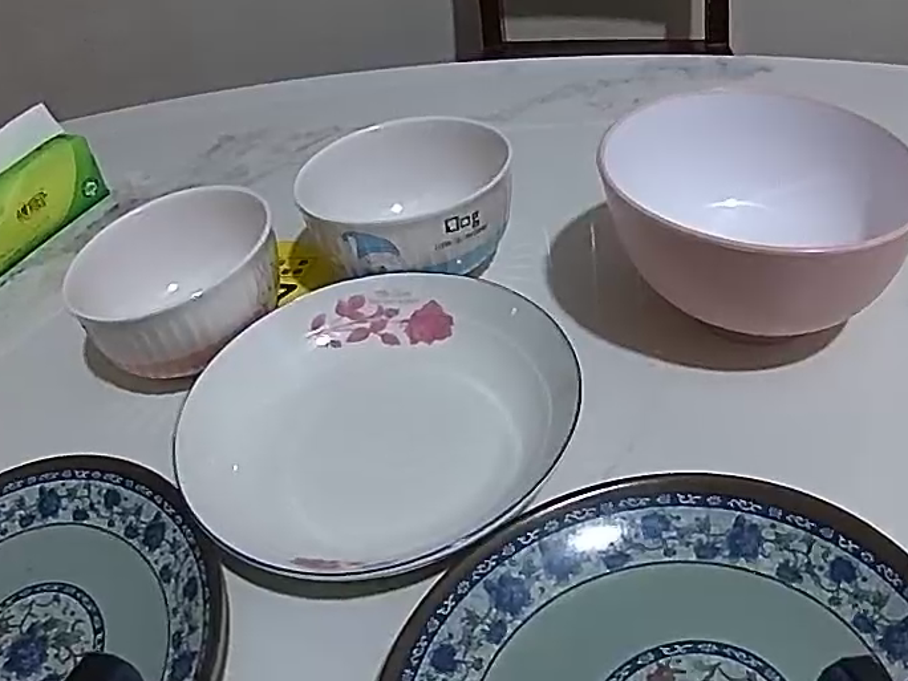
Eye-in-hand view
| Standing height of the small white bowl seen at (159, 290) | 6.3 centimetres. |
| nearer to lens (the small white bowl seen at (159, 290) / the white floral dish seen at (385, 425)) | The white floral dish. |
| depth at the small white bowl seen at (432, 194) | 45.9 centimetres. |
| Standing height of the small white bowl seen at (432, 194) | 6.2 centimetres. |
